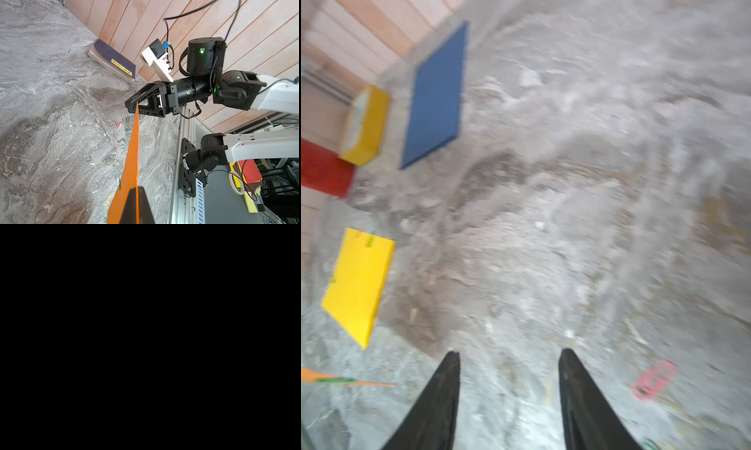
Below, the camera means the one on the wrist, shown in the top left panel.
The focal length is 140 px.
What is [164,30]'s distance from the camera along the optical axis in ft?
1.829

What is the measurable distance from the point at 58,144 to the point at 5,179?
0.298ft

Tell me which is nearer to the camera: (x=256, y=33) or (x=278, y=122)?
(x=256, y=33)

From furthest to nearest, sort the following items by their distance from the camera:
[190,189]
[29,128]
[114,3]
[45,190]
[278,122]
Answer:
[278,122]
[114,3]
[190,189]
[29,128]
[45,190]

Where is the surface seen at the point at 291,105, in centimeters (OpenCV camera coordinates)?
(28.0, -1.1, 29.8)

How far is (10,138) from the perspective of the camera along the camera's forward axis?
8.64 inches

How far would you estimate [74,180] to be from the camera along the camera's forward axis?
252 millimetres

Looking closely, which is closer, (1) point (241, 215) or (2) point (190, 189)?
(2) point (190, 189)

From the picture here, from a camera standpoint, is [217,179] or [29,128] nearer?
[29,128]

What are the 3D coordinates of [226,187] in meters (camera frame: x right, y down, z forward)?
(0.313, 0.292, 0.581)

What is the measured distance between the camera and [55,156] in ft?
0.826

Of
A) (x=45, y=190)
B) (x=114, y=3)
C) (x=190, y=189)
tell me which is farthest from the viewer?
(x=114, y=3)

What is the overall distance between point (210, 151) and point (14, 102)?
1.635 ft

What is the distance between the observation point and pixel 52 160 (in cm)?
24.5

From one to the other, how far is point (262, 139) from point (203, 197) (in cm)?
24.5

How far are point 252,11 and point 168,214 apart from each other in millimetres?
636

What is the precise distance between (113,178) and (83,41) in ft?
1.475

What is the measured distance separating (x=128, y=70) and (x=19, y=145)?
396mm

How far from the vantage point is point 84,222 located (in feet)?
0.759

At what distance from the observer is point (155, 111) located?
0.943ft

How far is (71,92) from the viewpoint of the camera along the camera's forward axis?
0.344 m

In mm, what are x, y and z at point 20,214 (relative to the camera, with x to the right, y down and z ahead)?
(-199, 148, 185)

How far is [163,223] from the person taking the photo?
12.91 inches
